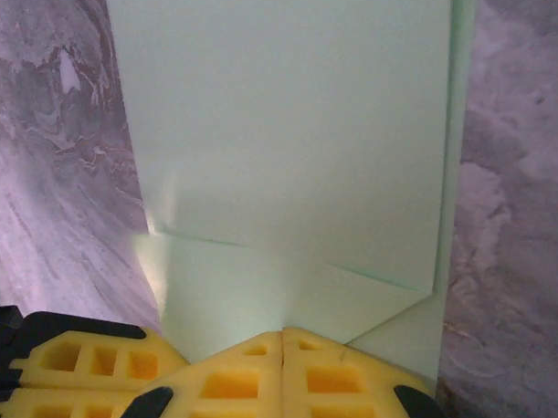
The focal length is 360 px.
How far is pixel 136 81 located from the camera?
116 millimetres

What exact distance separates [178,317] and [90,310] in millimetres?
117

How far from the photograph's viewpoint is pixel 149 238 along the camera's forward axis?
13.7 centimetres

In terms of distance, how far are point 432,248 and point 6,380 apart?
119 millimetres

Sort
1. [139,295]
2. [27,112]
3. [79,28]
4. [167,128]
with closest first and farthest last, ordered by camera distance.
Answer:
[167,128], [79,28], [139,295], [27,112]

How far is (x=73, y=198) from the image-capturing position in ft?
0.623

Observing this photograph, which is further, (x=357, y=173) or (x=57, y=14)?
(x=57, y=14)

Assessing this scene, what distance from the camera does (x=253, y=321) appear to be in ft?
0.334

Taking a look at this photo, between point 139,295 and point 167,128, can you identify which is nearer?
point 167,128

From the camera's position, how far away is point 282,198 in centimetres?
8.3

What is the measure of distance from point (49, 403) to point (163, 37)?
0.108 meters

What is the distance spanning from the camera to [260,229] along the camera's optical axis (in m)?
0.090

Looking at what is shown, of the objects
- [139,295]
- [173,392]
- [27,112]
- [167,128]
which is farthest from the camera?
[27,112]

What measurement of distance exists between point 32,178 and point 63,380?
184 mm

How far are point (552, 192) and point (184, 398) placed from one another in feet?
0.216

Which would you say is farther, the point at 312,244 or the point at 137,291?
the point at 137,291

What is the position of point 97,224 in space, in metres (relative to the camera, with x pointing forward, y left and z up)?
(0.174, 0.089, -0.008)

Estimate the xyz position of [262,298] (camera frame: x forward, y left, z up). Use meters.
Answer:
(0.097, 0.004, -0.024)

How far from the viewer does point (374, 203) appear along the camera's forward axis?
6.7 centimetres

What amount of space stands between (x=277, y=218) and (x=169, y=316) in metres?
0.079

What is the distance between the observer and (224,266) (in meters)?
0.105

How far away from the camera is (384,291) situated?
70 millimetres

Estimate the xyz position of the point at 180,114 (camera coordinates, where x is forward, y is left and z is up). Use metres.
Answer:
(0.103, 0.029, 0.027)
